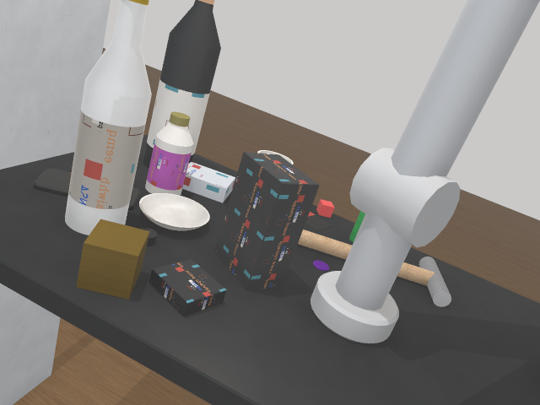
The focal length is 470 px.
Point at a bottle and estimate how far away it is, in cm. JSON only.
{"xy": [170, 156], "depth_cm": 72.9}
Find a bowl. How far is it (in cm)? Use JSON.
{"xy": [174, 211], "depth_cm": 71.7}
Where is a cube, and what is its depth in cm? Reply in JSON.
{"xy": [325, 208], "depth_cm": 88.1}
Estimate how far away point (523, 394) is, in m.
0.569
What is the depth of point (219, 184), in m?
0.801
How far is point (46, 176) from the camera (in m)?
0.685
